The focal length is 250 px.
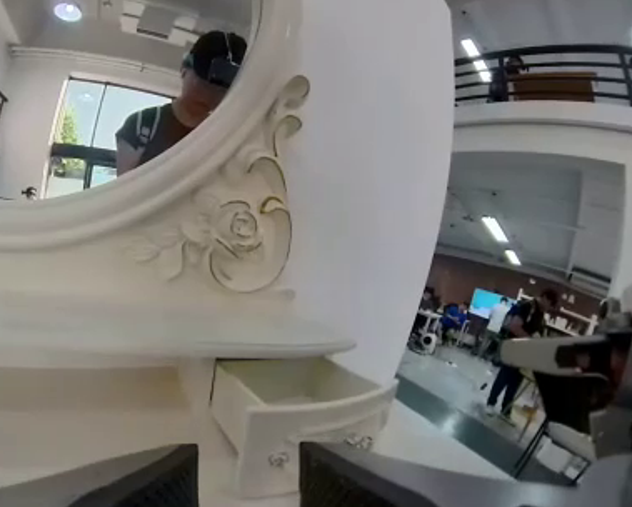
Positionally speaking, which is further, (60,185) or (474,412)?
(474,412)

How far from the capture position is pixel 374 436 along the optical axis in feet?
0.613

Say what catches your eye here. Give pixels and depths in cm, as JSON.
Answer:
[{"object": "drawer", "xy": [294, 411], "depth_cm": 13.5}]

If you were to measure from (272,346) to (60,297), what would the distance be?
22.7 cm

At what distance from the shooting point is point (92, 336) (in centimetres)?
11.9

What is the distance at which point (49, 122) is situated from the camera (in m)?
0.187

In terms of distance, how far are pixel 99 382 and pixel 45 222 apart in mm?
176

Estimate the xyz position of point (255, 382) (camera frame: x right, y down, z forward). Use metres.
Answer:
(-0.053, 0.122, 0.212)

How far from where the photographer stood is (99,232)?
194 millimetres

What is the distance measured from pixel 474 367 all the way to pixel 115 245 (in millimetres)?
5269

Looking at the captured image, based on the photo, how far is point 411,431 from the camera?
266 mm

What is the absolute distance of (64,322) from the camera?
121mm

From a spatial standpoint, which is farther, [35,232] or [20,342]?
[35,232]

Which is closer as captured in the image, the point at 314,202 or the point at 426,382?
the point at 314,202

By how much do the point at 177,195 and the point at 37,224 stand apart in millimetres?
146

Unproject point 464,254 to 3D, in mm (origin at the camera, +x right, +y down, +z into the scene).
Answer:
(2831, -81, 4786)

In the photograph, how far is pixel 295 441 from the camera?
133mm

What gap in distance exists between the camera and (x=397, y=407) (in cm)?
31.8
